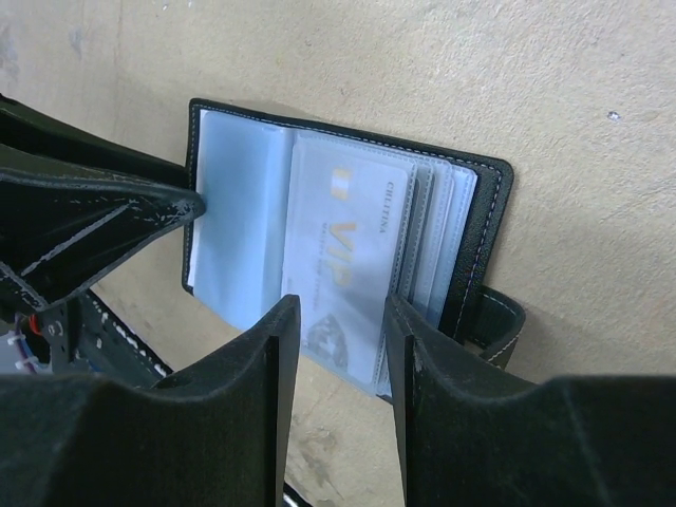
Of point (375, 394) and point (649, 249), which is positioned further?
point (375, 394)

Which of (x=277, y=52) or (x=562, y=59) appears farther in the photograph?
(x=277, y=52)

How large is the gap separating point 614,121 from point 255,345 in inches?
4.31

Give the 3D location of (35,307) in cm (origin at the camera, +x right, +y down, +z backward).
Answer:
(-12.9, 2.0, -17.1)

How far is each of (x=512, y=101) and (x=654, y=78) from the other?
0.034 m

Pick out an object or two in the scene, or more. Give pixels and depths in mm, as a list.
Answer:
- pale credit card (343,265): 159 mm

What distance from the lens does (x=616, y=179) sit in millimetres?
112

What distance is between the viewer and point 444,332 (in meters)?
0.143

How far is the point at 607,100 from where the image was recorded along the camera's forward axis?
0.359 ft

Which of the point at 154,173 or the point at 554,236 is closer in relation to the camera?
the point at 554,236

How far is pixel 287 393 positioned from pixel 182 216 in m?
0.117

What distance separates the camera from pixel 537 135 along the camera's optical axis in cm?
12.1

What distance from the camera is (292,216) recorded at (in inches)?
6.74

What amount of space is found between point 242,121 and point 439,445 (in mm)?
153

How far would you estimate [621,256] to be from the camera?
11.5cm

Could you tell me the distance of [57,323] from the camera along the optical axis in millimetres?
354

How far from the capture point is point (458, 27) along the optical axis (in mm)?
127

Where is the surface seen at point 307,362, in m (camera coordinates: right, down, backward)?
(-0.018, 0.050, -0.201)
